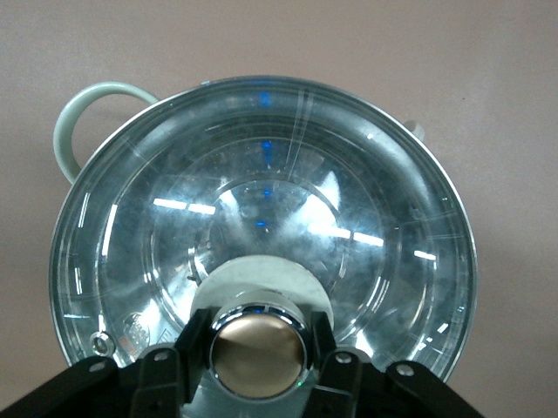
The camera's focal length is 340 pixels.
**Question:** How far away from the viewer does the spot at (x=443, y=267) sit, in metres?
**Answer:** 0.197m

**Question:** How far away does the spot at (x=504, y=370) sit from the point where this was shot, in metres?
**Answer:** 0.350m

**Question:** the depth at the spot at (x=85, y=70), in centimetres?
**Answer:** 29.8cm

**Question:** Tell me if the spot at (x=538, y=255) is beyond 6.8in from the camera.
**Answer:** yes

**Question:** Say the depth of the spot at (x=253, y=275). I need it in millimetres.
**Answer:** 157mm

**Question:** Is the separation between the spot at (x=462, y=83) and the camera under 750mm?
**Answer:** yes

